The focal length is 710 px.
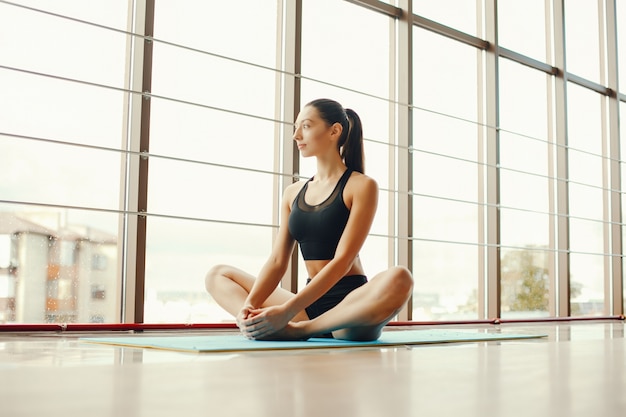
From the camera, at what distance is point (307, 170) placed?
3434 mm

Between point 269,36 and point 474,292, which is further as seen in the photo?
point 474,292

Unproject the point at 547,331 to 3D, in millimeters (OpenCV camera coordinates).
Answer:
(893, 468, 2713)

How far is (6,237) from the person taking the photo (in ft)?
8.30

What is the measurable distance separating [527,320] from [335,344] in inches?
107

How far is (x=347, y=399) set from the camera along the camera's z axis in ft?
2.31

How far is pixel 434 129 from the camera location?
13.2 feet

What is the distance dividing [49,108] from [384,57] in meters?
1.86

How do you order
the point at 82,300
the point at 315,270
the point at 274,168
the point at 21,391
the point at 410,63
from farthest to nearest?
1. the point at 410,63
2. the point at 274,168
3. the point at 82,300
4. the point at 315,270
5. the point at 21,391

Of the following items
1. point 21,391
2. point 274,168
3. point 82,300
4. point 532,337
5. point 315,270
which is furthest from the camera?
point 274,168

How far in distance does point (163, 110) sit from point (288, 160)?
0.60 meters

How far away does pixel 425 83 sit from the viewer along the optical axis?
4043mm

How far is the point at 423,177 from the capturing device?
12.8ft

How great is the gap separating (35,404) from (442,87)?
3751 mm

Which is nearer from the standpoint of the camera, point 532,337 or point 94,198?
point 532,337

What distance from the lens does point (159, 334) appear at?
2236 mm

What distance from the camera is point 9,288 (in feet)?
8.27

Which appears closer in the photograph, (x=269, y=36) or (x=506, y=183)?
(x=269, y=36)

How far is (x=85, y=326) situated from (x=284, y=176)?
3.96 feet

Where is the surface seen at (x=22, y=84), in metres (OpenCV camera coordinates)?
(-1.06, -0.45, 2.61)

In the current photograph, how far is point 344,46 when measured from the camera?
3.68 metres

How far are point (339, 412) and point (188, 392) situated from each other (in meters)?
0.20

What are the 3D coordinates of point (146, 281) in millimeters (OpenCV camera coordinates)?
(-663, 290, 2836)
